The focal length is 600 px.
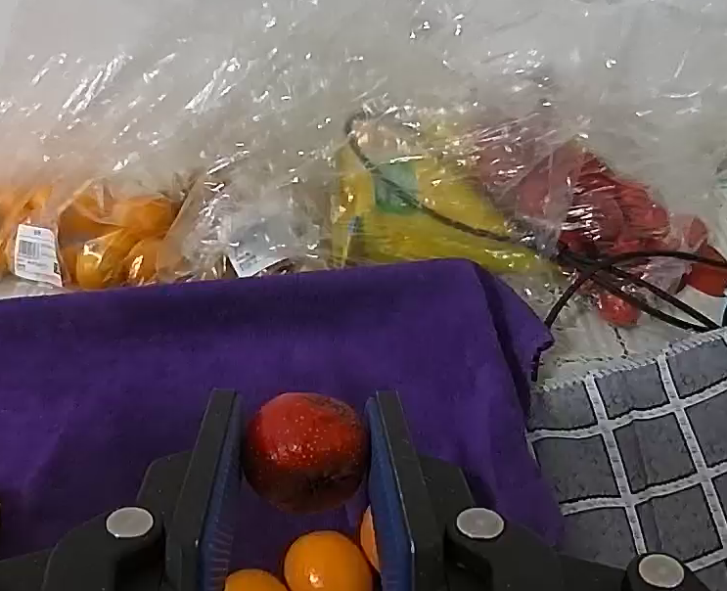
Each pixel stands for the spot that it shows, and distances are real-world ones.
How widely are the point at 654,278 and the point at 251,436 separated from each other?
0.888 feet

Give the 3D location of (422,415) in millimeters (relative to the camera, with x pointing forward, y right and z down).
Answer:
(278, 28, 56)

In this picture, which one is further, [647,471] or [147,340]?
[147,340]

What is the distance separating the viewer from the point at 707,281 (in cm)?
31.2

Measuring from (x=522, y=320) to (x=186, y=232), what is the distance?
197 mm

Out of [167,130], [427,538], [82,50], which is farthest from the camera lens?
[167,130]

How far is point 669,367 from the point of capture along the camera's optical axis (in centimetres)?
27.3

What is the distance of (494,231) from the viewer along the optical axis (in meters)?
0.319

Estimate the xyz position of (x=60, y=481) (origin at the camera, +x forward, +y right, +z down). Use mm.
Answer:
(263, -148, 95)

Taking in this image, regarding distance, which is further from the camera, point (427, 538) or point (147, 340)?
point (147, 340)

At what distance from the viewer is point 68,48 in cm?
30.6

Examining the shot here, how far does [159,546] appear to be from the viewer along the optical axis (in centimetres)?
7.3

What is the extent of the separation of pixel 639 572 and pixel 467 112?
0.838 feet

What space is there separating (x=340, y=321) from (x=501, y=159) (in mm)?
118

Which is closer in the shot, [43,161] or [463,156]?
[463,156]

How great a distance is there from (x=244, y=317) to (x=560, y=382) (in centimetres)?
16.5

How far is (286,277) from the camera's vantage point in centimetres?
31.0

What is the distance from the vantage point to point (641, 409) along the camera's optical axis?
26.5 centimetres

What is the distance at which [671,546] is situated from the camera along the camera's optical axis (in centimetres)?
22.0

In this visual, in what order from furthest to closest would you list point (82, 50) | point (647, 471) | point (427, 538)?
1. point (82, 50)
2. point (647, 471)
3. point (427, 538)

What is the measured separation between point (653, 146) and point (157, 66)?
304 mm

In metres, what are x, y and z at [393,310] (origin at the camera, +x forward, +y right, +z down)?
(0.307, 0.015, 0.008)

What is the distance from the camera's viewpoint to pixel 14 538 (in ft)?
0.786
